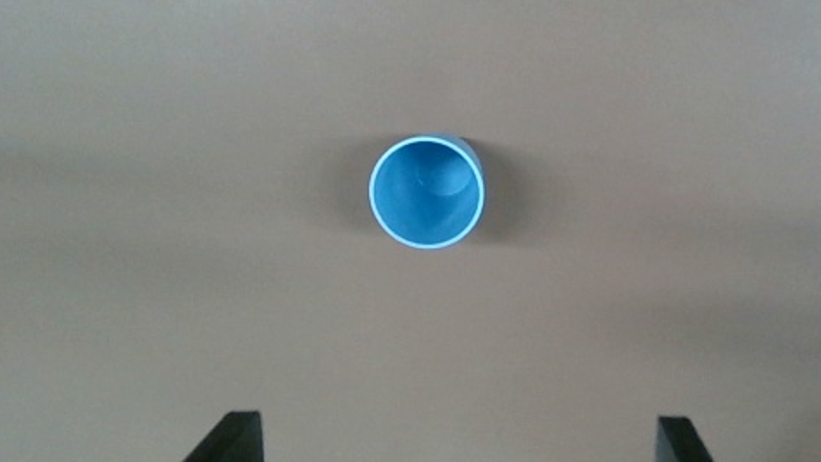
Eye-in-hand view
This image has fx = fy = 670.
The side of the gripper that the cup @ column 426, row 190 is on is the left.
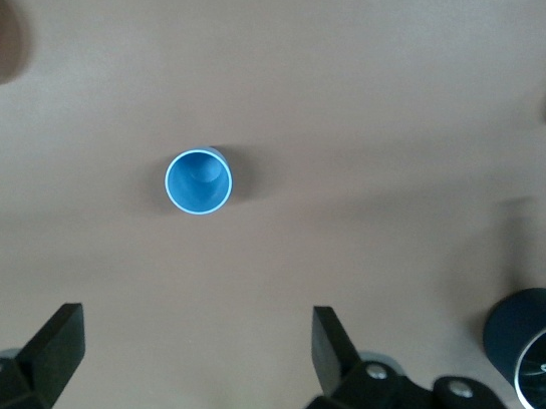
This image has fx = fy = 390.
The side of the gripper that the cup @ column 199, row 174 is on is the left.
